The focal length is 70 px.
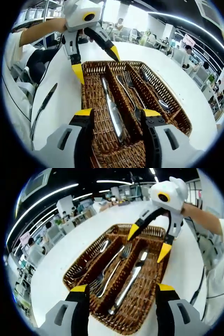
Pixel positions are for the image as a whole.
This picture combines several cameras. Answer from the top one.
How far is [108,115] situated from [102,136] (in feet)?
0.187

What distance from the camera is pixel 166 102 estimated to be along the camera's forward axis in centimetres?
20.3

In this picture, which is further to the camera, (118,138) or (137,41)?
(137,41)

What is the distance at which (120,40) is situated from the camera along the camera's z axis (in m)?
2.449

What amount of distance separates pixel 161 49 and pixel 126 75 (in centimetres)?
382.3

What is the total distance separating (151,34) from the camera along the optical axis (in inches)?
104.65

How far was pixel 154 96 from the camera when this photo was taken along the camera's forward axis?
0.177m

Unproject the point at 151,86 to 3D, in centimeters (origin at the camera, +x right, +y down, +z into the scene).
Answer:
(13.4, 3.2, 26.2)

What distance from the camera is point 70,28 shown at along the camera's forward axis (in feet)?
0.353

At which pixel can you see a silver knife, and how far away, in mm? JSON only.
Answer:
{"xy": [112, 111], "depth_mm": 170}

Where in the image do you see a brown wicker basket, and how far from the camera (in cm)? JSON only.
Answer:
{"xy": [84, 91], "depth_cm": 14.5}

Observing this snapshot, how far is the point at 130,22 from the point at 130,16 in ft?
1.201

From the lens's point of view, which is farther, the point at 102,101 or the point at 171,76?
the point at 171,76

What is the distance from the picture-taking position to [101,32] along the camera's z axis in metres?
0.161

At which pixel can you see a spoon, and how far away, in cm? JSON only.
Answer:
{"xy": [163, 104], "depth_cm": 18.5}

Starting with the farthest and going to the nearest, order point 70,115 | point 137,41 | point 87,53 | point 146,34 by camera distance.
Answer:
point 137,41, point 146,34, point 87,53, point 70,115

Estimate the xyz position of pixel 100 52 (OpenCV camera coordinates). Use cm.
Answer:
(-9.6, -15.6, 42.5)

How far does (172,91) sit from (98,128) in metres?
0.357

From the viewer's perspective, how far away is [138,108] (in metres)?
0.185

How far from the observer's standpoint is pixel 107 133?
0.125 meters
